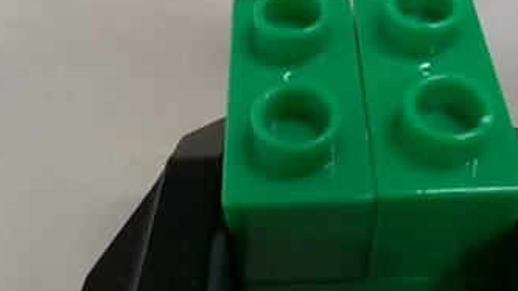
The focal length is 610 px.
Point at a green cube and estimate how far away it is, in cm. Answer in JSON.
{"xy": [296, 171], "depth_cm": 6.6}
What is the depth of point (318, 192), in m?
0.065
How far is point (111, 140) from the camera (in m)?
0.111
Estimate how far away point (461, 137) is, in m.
0.065
